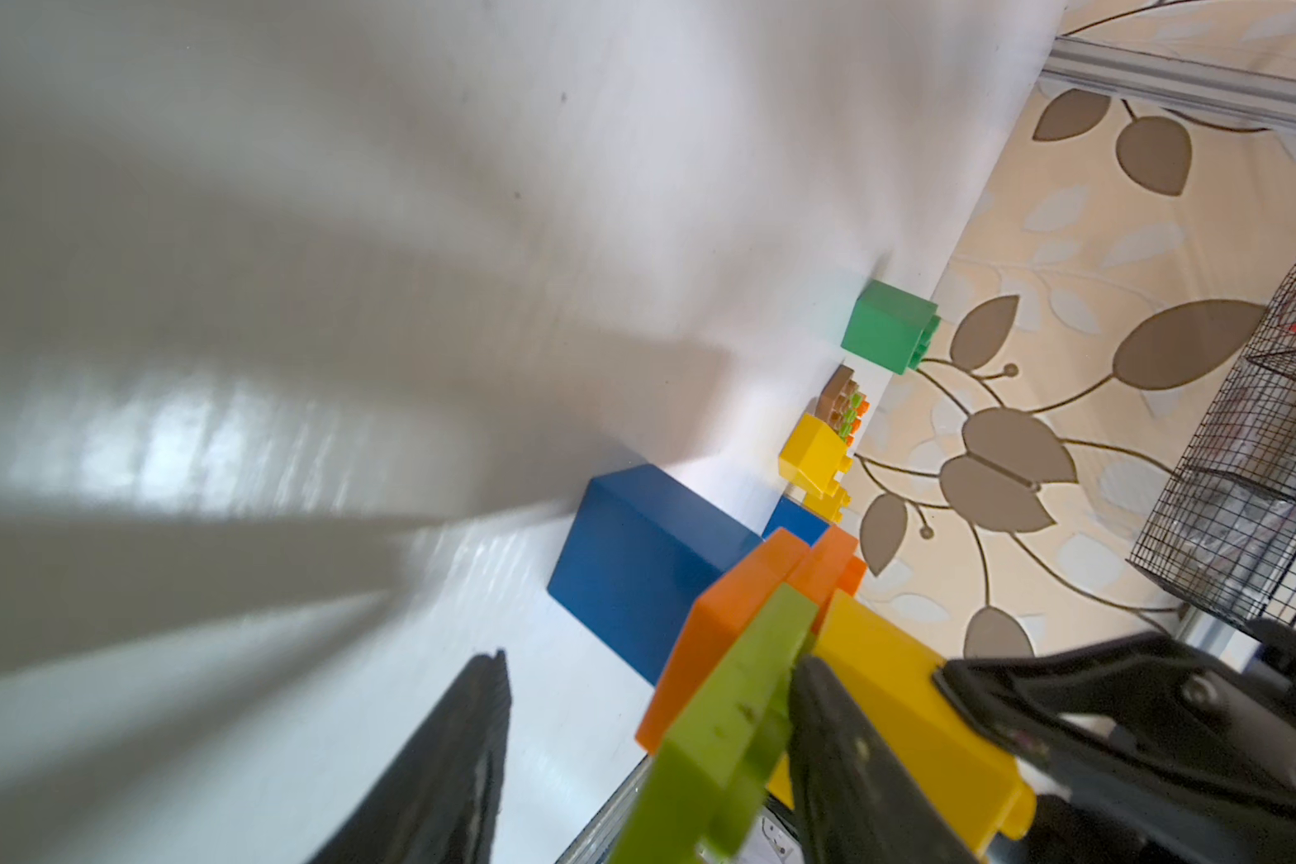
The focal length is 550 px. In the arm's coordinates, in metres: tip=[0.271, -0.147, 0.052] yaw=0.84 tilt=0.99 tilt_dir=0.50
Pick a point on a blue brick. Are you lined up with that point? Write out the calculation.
Blue brick: at (652, 543)
Going straight down, the gripper lands at: (490, 559)
Gap right in the picture ≈ 0.027 m
Gap up in the picture ≈ -0.012 m, after correcting for the viewing angle (in raw pixels, the point is above the landing spot)
Picture right, in the arm's axes = (cos(yaw), sin(yaw)) = (cos(0.84), sin(0.84)) = (0.667, 0.745)
Picture up, in the arm's axes = (-sin(yaw), cos(yaw)) = (-0.745, 0.667)
Move = gap right × picture right + gap up × picture up = 0.027 × (0.667, 0.745) + (-0.012) × (-0.745, 0.667) = (0.027, 0.012) m
New position = tip + move = (0.271, -0.147) + (0.027, 0.012) = (0.298, -0.135) m
Length of the move = √(0.027² + 0.012²) = 0.030 m
Lined up (within 0.02 m)? 0.030 ≥ 0.02, so no
